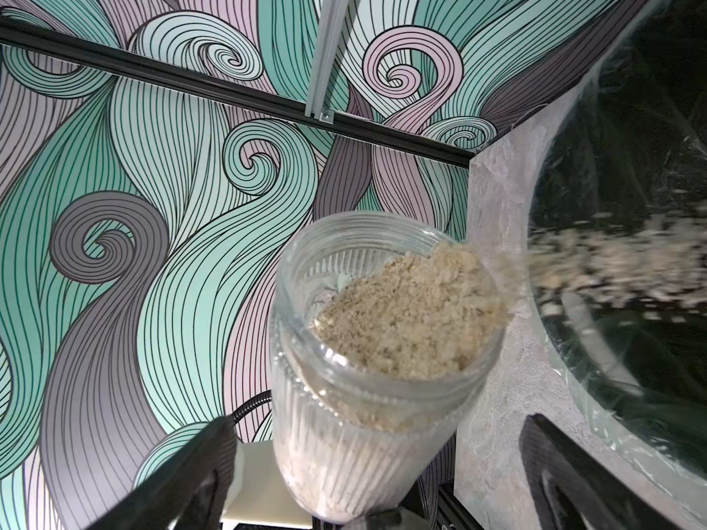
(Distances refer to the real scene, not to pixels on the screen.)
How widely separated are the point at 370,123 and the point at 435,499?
772mm

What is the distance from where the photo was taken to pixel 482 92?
52.8cm

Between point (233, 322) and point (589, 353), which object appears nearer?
point (589, 353)

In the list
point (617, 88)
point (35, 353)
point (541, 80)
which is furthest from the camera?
point (35, 353)

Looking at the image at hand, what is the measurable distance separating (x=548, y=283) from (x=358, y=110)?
56.4cm

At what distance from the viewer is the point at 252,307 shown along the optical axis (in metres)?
0.621

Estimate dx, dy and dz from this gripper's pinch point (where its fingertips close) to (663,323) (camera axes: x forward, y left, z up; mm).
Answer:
(80, -188, 15)

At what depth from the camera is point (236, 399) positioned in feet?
1.990

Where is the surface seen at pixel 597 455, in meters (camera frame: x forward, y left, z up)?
(0.348, -0.299, -0.218)

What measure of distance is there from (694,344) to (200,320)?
66.3cm

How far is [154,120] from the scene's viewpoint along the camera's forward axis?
0.589 metres

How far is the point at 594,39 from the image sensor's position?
1.296 ft

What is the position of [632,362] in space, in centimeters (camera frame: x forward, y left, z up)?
(15.2, -15.2, -5.0)

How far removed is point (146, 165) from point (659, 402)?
2.415ft

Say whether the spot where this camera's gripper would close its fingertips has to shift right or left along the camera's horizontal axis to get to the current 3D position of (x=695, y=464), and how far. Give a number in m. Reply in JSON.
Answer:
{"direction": "right", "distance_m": 0.122}

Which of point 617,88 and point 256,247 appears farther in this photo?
point 256,247

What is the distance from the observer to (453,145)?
70.8 cm

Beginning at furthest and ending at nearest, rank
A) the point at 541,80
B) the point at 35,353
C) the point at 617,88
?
1. the point at 35,353
2. the point at 541,80
3. the point at 617,88

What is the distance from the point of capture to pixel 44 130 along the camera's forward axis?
54.7 cm

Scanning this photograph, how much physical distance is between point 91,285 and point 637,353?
0.740m

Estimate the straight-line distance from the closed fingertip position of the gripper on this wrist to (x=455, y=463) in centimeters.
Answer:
66.4

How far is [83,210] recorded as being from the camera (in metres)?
0.558

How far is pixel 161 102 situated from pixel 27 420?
22.19 inches

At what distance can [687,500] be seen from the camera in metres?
0.102

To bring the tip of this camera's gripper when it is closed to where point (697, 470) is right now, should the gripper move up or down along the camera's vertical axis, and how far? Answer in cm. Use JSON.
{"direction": "down", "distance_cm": 2.2}

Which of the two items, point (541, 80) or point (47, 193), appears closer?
point (541, 80)

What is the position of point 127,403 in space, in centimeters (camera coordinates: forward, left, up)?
(56.8, 40.7, -23.2)
